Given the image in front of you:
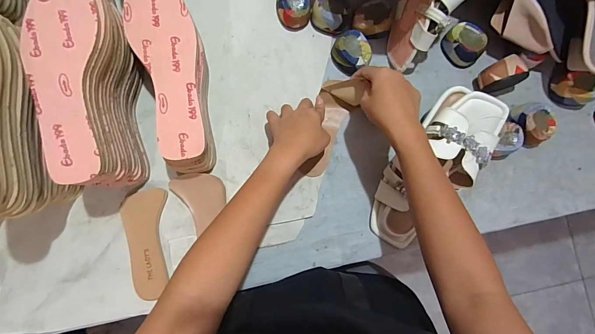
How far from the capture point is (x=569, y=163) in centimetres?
50.8

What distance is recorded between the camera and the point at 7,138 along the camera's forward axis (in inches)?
13.82

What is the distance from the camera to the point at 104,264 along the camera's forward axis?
48.2 cm

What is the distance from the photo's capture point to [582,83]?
0.49 m

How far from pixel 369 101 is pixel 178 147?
246 millimetres

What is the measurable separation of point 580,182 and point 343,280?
1.342 ft

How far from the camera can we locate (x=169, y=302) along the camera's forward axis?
0.28 m

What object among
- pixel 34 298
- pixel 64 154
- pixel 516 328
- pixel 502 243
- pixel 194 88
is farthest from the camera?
pixel 502 243

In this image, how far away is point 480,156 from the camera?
433mm

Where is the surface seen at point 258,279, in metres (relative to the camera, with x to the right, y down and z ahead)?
(-0.057, 0.166, 0.482)

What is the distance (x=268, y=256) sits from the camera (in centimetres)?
48.8

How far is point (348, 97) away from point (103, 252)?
16.93 inches

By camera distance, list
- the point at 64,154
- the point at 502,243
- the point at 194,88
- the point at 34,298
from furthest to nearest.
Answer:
the point at 502,243 > the point at 34,298 > the point at 194,88 > the point at 64,154

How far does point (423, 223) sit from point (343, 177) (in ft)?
0.56

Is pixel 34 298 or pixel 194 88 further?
pixel 34 298

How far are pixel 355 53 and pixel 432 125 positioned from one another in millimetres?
154

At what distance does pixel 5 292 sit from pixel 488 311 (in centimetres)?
62.9

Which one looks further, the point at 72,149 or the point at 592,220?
the point at 592,220

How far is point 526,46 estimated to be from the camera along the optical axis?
1.539 ft

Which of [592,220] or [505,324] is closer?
[505,324]

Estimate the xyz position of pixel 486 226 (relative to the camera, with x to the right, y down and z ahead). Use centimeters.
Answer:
(28.9, 9.1, 50.0)

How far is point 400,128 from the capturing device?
1.207ft

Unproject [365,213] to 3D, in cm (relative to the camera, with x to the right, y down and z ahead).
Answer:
(10.4, 7.2, 49.8)
